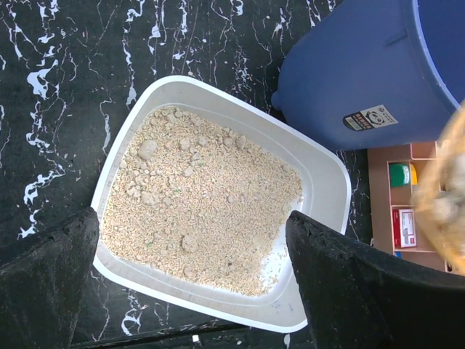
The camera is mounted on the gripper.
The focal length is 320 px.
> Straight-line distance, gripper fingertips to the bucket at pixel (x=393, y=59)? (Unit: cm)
28.8 cm
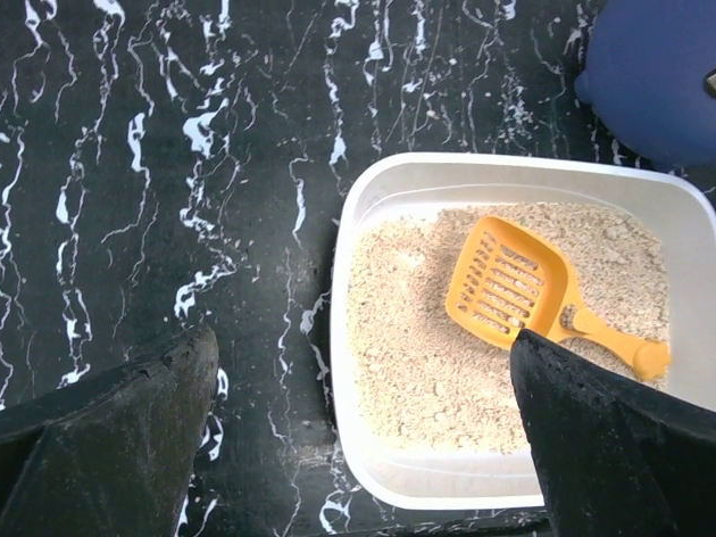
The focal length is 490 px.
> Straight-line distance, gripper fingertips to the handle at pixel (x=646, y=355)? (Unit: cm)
40.8 cm
